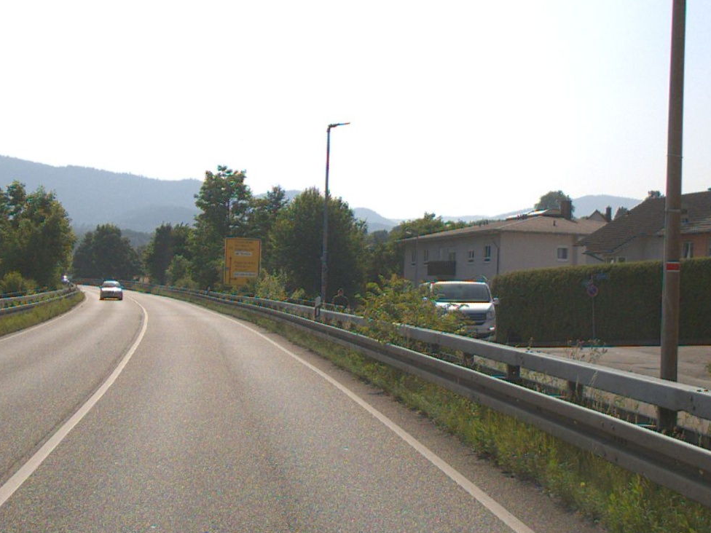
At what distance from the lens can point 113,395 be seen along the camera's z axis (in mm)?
15602

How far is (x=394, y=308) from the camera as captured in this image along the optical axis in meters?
20.2

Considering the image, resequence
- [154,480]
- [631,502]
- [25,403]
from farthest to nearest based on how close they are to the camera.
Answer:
[25,403], [154,480], [631,502]

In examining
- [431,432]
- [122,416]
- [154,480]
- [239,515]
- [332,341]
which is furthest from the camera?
[332,341]

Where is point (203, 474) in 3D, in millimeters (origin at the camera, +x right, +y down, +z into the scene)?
(-1202, 1570, 9225)

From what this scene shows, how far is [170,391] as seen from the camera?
16.3 metres

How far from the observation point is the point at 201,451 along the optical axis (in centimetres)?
1045

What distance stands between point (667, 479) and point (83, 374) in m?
13.4

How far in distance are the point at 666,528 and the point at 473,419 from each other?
4.69 metres

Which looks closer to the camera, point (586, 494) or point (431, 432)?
point (586, 494)

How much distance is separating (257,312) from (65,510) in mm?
37826

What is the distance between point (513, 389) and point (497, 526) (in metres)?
3.20

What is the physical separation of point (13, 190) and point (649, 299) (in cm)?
4523

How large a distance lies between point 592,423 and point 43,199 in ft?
228

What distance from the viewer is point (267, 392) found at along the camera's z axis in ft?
53.4

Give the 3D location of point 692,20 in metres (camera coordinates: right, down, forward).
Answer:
(2.60, -1.82, 9.43)

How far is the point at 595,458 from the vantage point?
8525 mm

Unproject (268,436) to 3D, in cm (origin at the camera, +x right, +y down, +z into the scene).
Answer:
(-87, 161, 1163)

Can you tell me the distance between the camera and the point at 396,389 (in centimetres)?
1583

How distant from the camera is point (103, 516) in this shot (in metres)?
7.64

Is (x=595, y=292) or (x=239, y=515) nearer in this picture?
(x=239, y=515)

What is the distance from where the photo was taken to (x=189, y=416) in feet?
43.8

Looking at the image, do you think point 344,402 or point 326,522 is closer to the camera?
point 326,522
